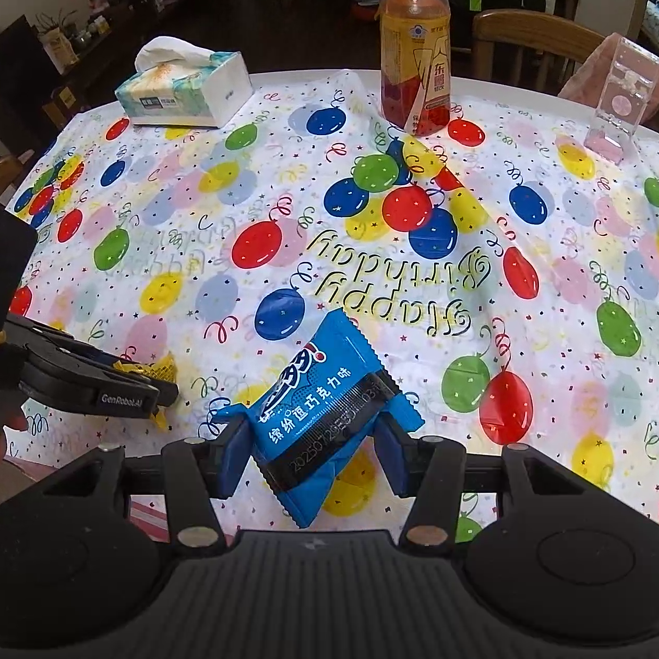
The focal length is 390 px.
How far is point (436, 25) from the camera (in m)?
0.242
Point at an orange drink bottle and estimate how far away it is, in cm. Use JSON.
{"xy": [417, 59], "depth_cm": 27.5}
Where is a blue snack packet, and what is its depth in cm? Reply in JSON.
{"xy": [318, 409], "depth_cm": 13.7}
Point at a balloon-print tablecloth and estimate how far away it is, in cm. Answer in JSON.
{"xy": [265, 190], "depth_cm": 35.7}
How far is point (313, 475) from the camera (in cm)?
13.5
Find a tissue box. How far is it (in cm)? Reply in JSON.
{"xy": [184, 93], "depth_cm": 36.5}
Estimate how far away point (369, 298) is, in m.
0.294
